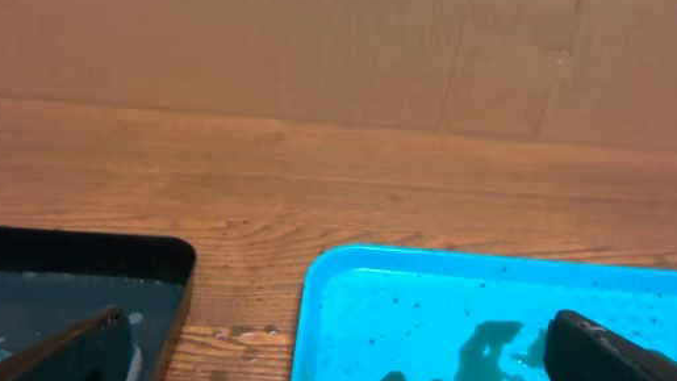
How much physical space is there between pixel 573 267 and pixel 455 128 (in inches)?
11.76

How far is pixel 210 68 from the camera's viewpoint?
1.859 feet

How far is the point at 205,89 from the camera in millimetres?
581

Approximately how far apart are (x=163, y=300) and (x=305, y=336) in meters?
0.11

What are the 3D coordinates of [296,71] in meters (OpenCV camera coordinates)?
(-0.057, -0.160, 0.570)

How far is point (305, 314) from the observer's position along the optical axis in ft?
0.95

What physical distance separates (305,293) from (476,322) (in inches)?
5.01

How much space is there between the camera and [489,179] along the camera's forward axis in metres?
0.51

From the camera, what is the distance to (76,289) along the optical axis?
306mm

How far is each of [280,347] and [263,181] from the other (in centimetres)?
21.2

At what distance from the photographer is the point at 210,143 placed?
1.721ft

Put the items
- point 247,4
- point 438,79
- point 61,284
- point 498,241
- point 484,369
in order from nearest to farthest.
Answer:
point 484,369 → point 61,284 → point 498,241 → point 247,4 → point 438,79

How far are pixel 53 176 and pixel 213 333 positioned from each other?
0.28 meters

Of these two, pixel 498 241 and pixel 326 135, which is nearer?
pixel 498 241

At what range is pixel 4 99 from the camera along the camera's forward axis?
0.58m

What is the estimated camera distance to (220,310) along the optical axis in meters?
0.31

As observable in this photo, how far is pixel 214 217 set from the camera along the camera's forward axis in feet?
1.32

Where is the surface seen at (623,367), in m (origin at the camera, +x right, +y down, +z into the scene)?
(0.047, 0.029, 0.071)

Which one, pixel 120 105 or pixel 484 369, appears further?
pixel 120 105

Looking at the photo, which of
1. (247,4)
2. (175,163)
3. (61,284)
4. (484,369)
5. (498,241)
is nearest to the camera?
(484,369)

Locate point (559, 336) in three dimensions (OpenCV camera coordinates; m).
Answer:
(0.047, 0.031, 0.091)

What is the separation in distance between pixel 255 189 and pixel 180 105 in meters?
0.23

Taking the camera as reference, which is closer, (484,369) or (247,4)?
(484,369)
